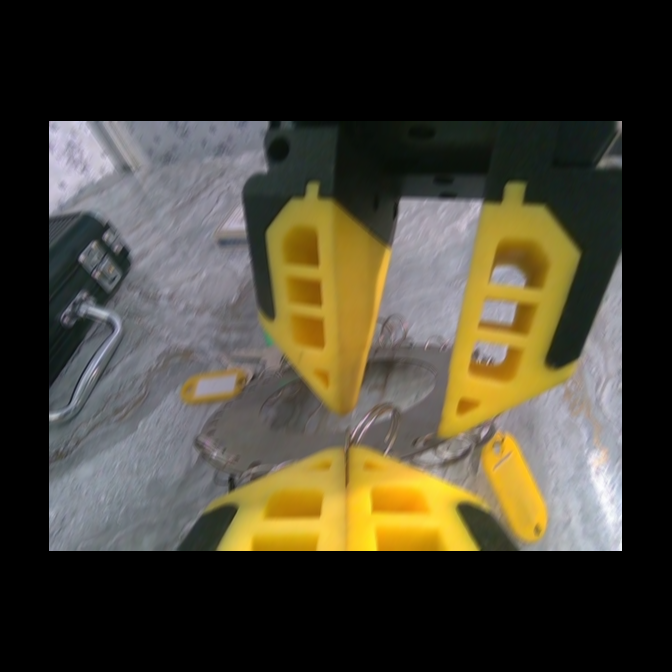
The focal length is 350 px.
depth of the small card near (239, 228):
34.4 cm
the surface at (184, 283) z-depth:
33.3 cm
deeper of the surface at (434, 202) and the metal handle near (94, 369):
the surface at (434, 202)
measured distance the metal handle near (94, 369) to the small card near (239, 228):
17.7 cm
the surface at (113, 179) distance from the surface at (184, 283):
39.2 cm
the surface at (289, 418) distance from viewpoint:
21.6 cm
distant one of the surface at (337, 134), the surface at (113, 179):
the surface at (113, 179)
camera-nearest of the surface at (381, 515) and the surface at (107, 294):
the surface at (381, 515)
